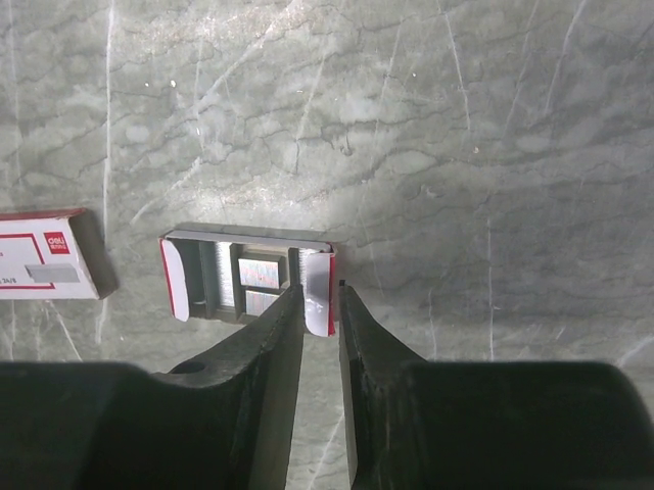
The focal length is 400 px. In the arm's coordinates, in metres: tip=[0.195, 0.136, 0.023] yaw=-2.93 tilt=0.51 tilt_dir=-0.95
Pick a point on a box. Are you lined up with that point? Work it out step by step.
Box: at (53, 255)
Spot straight below the gripper: (322, 288)
Offset right in the picture ~ -0.118 m
Offset up in the picture ~ 0.004 m
Picture right, in the arm's axes = (cos(yaw), sin(yaw)) = (cos(-2.93), sin(-2.93)) = (-0.978, -0.210)
Picture up, in the arm's axes = (-sin(yaw), cos(yaw)) = (0.210, -0.978)
Move = offset right * picture right + offset up * picture up = -0.118 * (-0.978, -0.210) + 0.004 * (0.210, -0.978) = (0.116, 0.021) m
New position = tip + move = (0.195, 0.136) + (0.116, 0.021) = (0.311, 0.157) m
Length of the move = sqrt(0.116**2 + 0.021**2) = 0.118 m
Lined up (within 0.02 m)? 0.118 >= 0.02, so no
